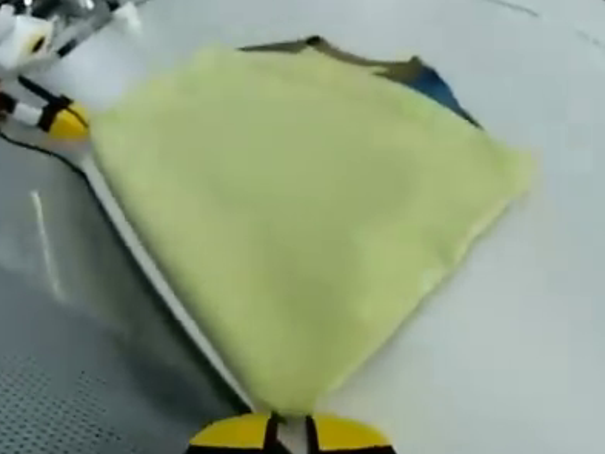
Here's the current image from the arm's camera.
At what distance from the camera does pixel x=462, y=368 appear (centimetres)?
11 cm

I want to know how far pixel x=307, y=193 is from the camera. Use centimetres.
18 cm

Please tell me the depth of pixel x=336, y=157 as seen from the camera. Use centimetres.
19 cm

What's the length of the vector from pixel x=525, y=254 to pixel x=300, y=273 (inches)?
4 in

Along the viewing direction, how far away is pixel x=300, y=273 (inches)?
6 in

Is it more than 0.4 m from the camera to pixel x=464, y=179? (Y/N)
N

